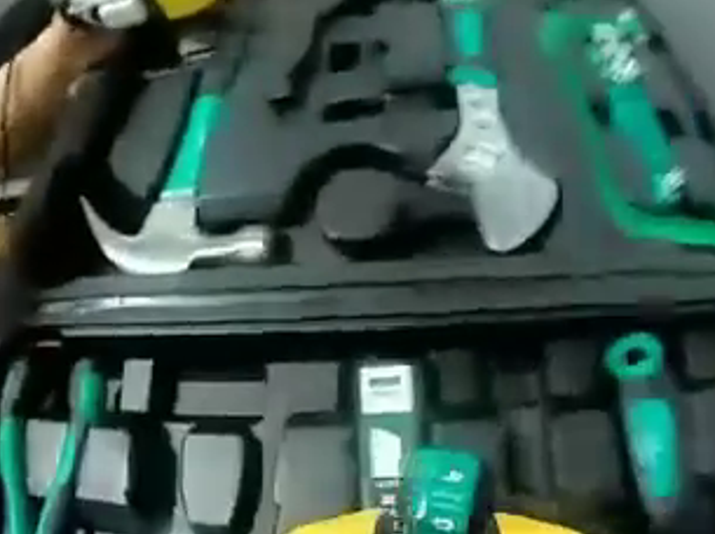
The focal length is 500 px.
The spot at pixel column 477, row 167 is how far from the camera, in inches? approximately 8.1 in
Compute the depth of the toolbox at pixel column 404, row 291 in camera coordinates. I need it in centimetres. approximately 17.8 cm
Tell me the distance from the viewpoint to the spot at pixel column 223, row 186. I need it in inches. approximately 8.4 in
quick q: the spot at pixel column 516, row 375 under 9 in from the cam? yep
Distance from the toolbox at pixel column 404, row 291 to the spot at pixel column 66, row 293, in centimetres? approximately 14.9 cm
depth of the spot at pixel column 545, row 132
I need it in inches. approximately 8.4 in
